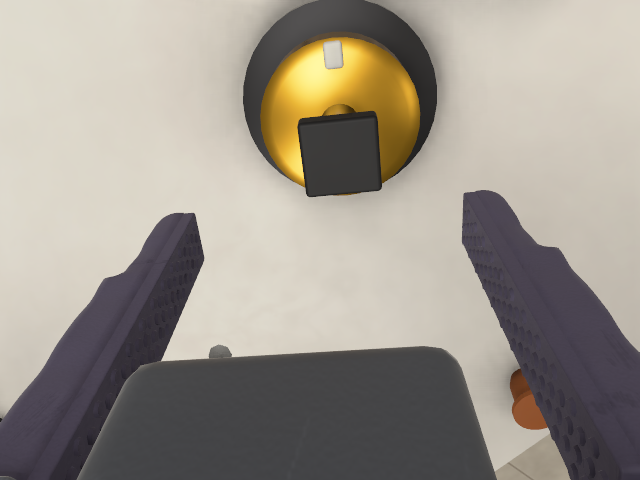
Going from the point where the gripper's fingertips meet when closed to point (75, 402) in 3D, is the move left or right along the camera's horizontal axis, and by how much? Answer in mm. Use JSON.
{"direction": "left", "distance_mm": 46}

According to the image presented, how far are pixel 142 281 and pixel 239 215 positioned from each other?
281mm

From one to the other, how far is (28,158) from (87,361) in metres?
0.344

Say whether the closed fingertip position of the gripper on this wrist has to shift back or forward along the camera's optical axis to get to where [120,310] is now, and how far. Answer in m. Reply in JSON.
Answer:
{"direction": "back", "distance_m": 0.050}

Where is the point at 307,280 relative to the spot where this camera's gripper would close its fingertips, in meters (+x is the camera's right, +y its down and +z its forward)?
(-0.013, 0.036, 0.265)

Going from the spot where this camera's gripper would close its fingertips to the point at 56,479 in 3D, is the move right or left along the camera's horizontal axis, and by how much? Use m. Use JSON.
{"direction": "left", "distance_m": 0.043}

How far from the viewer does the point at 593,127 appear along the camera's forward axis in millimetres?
372

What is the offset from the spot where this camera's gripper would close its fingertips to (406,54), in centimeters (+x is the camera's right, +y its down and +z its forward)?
(5.0, -10.9, 16.2)

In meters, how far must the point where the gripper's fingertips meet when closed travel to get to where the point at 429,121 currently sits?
0.208

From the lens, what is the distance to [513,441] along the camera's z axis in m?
0.506

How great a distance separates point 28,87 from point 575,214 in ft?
1.306

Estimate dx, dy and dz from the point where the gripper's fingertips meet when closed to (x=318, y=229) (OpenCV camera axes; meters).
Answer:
(-0.004, -0.004, 0.245)

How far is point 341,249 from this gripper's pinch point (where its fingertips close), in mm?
252

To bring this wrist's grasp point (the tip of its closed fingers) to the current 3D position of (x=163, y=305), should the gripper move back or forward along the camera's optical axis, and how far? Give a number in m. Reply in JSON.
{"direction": "back", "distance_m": 0.037}

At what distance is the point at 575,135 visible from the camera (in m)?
0.375

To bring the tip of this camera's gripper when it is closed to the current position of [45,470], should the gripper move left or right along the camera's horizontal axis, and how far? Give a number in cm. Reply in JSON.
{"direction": "left", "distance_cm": 4.4}

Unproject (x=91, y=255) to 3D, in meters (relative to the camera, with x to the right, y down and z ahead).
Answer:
(-0.180, 0.012, 0.429)

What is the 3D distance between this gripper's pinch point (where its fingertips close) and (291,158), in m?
0.152

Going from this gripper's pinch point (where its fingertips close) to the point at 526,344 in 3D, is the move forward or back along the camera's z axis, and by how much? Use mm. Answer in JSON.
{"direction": "back", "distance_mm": 57}

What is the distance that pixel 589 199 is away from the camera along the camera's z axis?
39.6 centimetres
